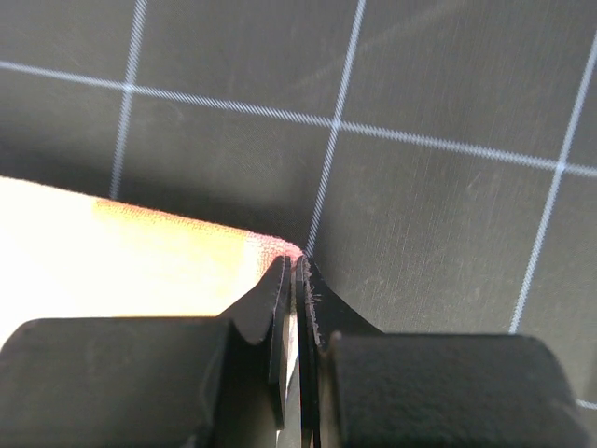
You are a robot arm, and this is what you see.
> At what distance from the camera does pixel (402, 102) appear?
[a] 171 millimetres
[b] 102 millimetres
a
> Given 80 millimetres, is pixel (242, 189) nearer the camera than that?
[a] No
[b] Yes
a
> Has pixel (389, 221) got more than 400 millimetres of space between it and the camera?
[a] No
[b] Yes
a
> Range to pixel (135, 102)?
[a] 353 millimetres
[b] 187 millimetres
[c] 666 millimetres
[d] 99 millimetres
b
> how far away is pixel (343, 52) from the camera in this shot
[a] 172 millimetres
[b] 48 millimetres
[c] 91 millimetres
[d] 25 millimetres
a
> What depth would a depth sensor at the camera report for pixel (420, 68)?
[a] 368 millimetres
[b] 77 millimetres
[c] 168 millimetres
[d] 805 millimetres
c
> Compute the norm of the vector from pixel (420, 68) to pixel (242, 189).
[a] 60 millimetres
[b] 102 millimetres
b
